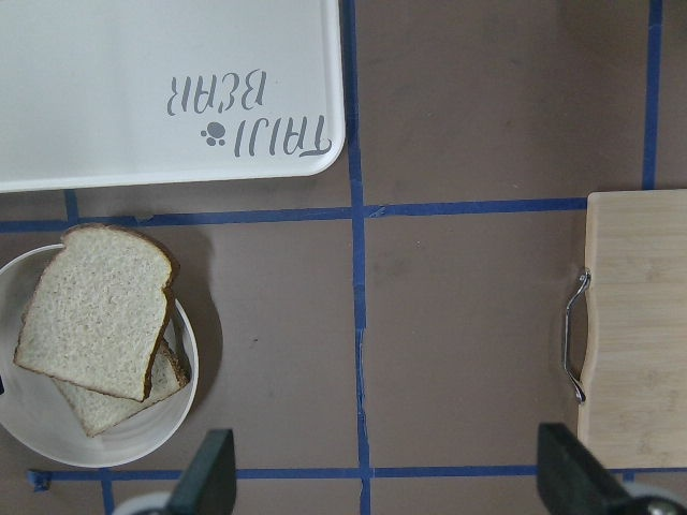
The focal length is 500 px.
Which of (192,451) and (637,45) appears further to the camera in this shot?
(192,451)

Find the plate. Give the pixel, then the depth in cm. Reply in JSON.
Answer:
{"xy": [42, 428], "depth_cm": 45.1}

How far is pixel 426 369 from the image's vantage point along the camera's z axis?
439 mm

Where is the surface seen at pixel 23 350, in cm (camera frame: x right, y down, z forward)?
(-26.2, 7.7, 39.6)

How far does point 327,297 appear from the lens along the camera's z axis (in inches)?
16.98

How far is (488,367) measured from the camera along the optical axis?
436 millimetres

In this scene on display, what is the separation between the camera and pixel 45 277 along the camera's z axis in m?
0.39

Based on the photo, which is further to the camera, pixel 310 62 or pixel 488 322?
pixel 488 322

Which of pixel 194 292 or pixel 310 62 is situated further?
pixel 194 292

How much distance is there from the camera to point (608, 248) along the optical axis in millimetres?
400

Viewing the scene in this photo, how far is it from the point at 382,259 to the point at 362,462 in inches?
7.53

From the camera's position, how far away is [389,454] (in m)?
0.45

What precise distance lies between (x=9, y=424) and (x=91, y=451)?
0.248ft

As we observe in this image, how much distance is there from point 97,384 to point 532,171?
0.40 m

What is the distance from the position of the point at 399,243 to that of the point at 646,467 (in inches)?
11.47

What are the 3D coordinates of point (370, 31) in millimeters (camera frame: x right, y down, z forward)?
(17, -177, 394)

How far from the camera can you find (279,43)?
0.40 meters

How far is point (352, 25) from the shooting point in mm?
394
